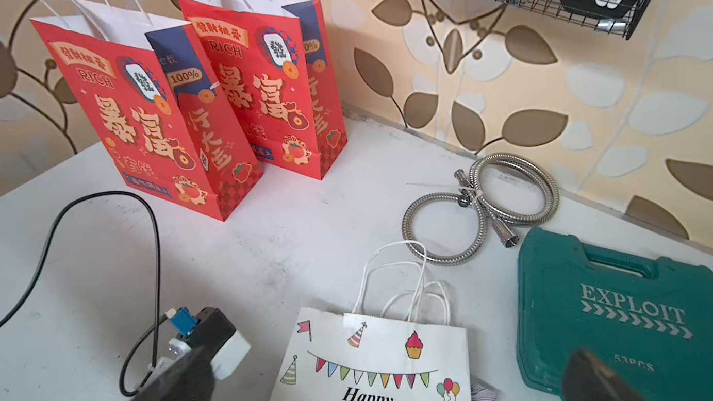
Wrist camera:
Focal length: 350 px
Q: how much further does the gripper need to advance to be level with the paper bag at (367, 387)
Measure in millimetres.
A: 181
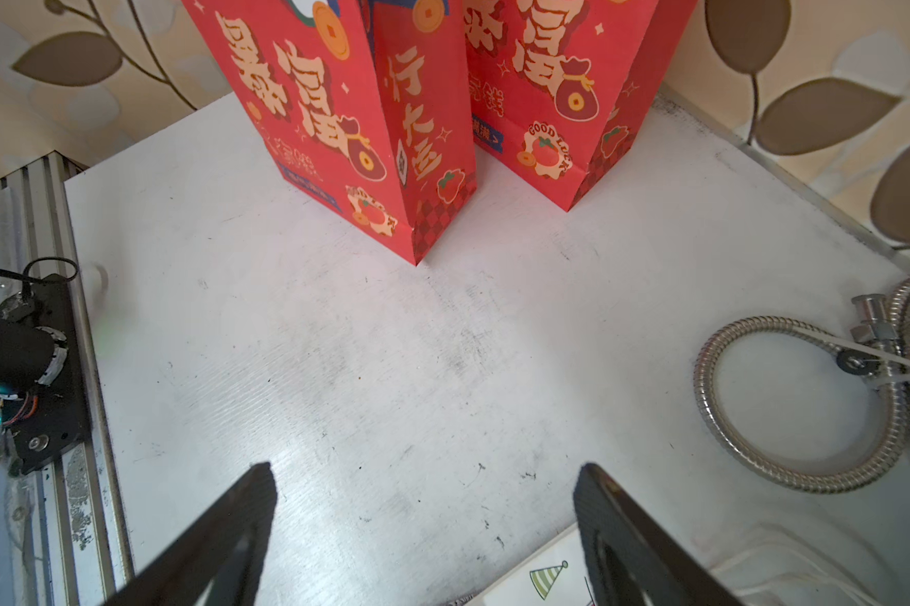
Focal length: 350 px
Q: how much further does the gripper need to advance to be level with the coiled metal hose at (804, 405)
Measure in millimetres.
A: 145
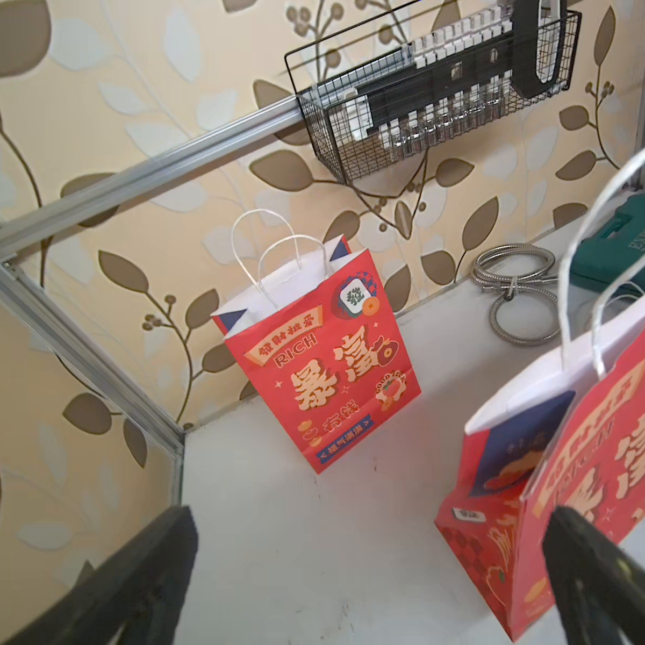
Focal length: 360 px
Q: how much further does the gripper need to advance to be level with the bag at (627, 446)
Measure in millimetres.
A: 115
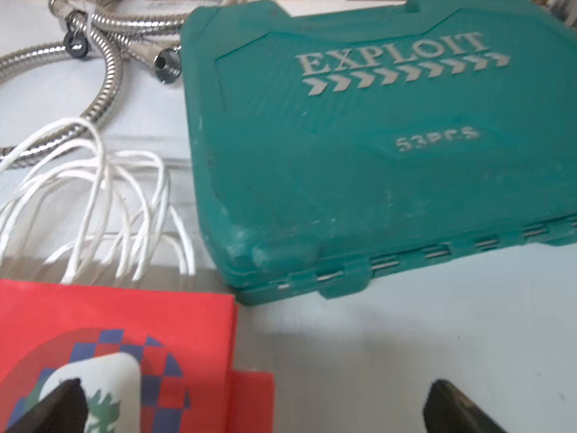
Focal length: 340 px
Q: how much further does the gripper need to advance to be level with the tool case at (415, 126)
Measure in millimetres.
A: 100
